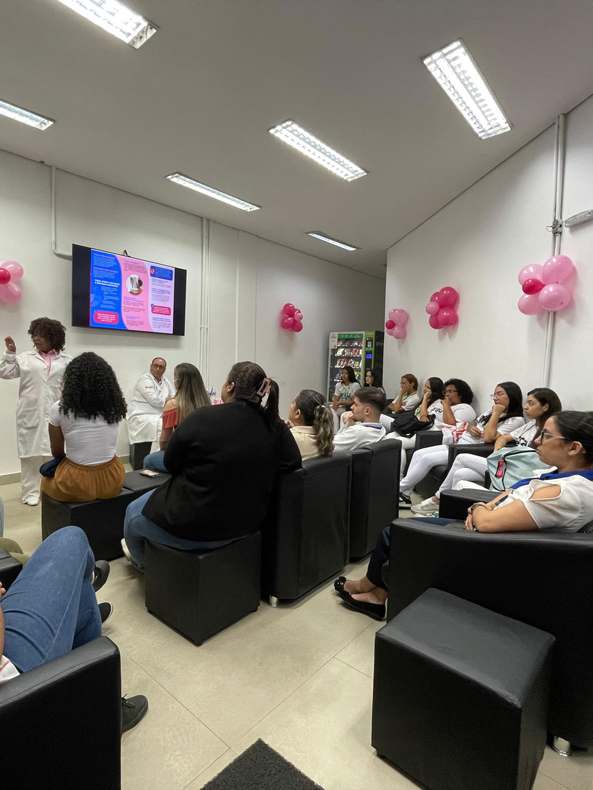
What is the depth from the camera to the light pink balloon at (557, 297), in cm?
339.1
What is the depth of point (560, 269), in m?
3.40
